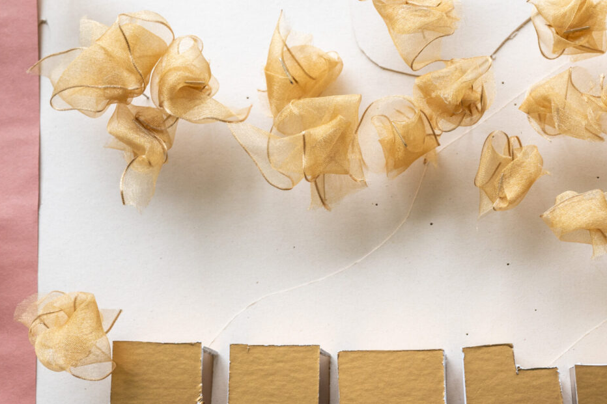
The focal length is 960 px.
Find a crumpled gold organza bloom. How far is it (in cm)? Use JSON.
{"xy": [107, 62], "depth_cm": 39.1}
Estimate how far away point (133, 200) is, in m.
0.405
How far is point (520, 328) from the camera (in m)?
0.402
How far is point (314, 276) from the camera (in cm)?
40.9
